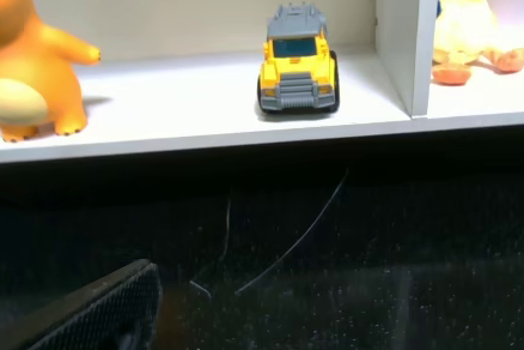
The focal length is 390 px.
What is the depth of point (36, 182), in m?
0.43
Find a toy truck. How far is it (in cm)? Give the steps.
Pixel: (299, 67)
Opposite edges: (296, 6), (298, 110)
Size in pixels = √((298 - 296)² + (110 - 6)²) = 104 px
Physical size ≈ 8.2 cm
Distance = focal length · physical size / size in pixels = 390 · 8.2 / 104 = 30.7 cm
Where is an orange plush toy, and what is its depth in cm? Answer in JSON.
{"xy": [14, 54], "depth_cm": 27.2}
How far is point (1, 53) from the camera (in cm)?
26.9
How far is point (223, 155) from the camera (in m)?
0.46
